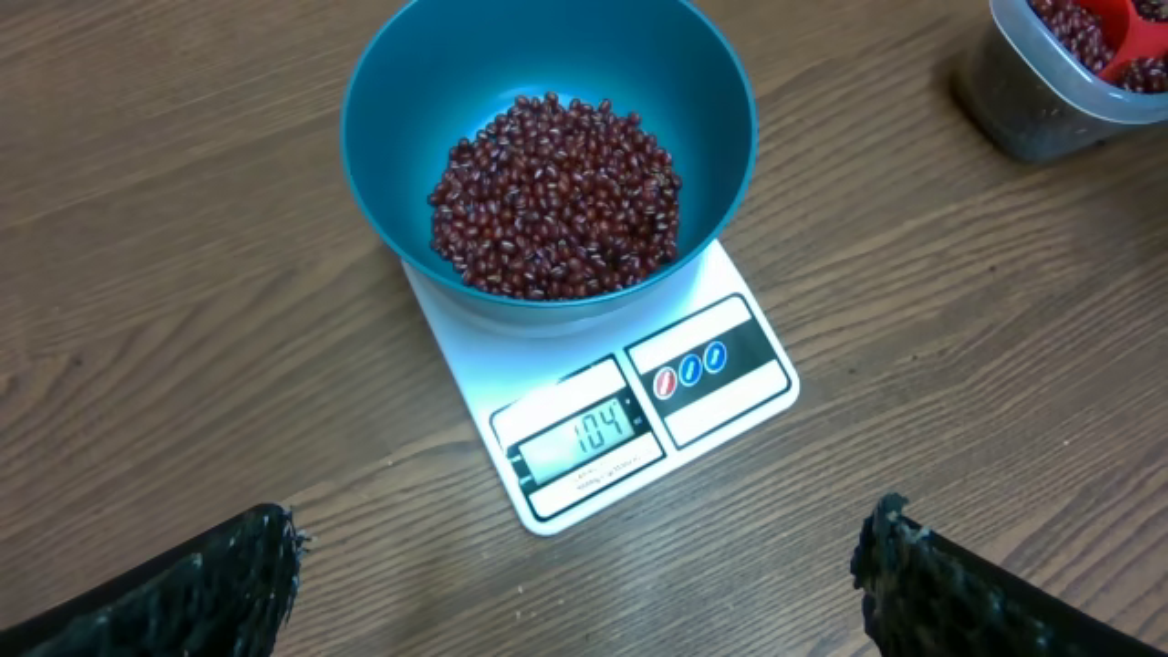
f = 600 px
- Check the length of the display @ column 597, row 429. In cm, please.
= 5.2
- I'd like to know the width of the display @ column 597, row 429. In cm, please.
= 2.2
